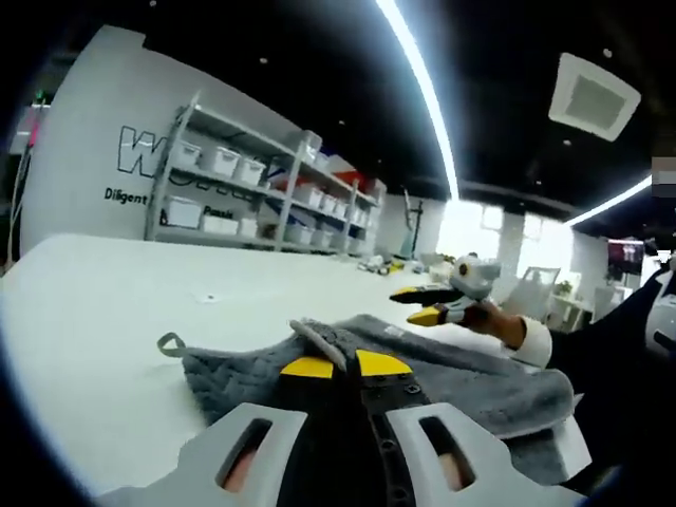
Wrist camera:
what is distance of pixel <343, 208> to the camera approx. 378 centimeters
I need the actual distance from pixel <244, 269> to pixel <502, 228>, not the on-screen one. approx. 600 centimeters
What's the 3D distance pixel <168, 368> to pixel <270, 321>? approx. 19 centimeters
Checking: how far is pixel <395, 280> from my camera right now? approx. 107 centimeters
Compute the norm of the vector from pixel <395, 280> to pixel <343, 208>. approx. 286 centimeters
